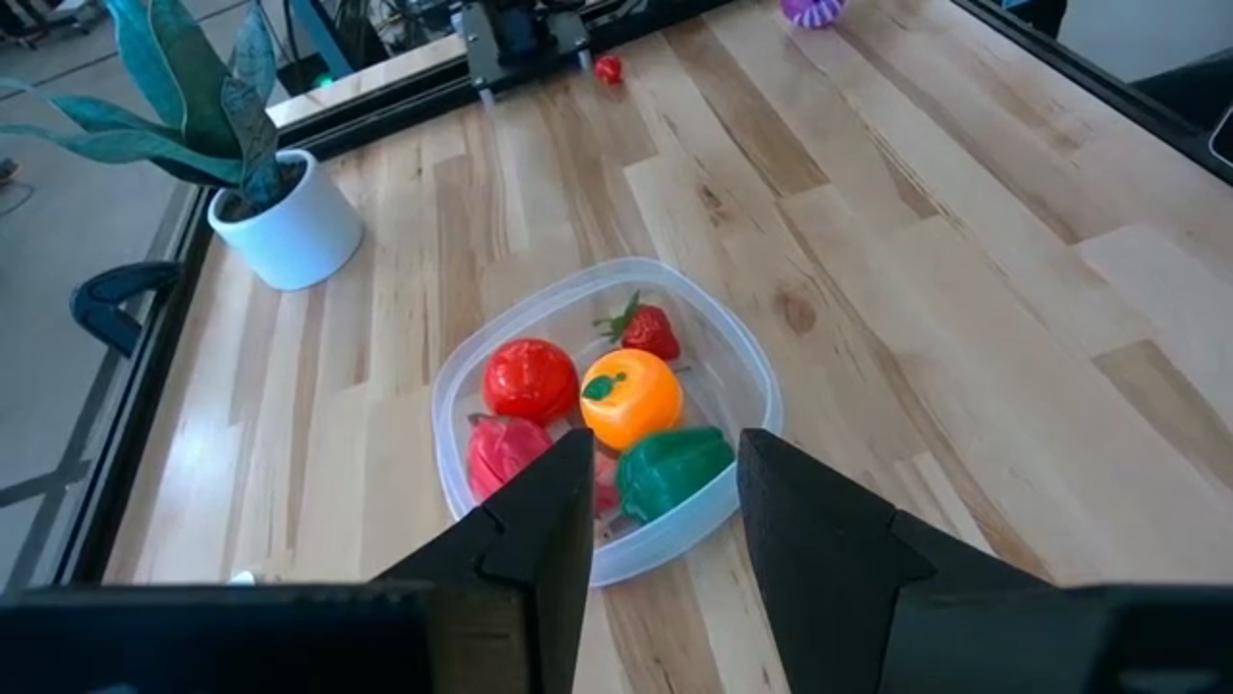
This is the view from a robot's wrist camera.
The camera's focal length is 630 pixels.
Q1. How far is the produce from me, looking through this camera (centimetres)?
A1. 29.3

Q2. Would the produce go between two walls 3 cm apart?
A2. no

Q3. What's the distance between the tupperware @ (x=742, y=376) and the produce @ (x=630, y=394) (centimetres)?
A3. 9.1

